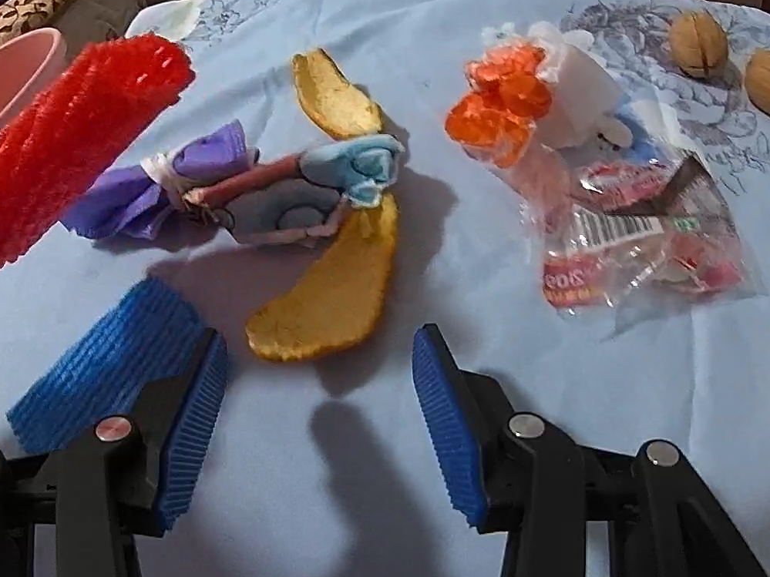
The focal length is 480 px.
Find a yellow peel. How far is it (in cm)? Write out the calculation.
Pixel: (333, 306)
Edge pixels: (275, 361), (397, 237)
Size in pixels = sqrt((397 - 275)^2 + (361 - 237)^2) = 174 px
Real size ≈ 5.7 cm
Distance from the camera = focal length * real size / size in pixels = 480 * 5.7 / 174 = 15.7 cm
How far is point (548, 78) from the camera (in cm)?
15.4
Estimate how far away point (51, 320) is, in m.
0.187
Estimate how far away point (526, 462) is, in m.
0.068
